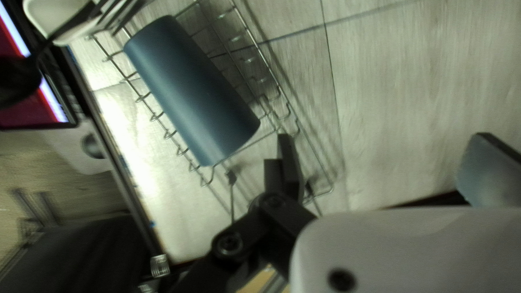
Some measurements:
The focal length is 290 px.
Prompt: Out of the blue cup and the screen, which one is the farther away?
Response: The screen

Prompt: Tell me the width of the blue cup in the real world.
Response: ~0.072 m

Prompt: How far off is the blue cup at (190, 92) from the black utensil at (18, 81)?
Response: ~0.135 m

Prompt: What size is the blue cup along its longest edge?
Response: ~0.150 m

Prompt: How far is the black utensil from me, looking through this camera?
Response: ~0.224 m

